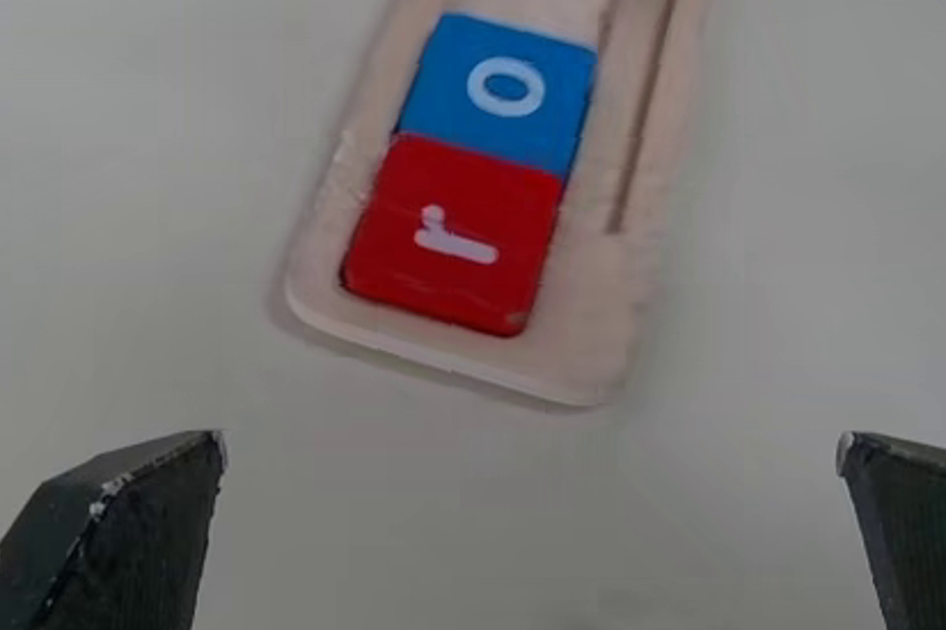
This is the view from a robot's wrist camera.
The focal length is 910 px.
| the red block near x=454, y=234 width (real) | 3.1 cm. |
| the blue block near x=500, y=90 aperture needed | 3.1 cm. |
| line length the red block near x=454, y=234 to the blue block near x=500, y=90 | 3.3 cm. |
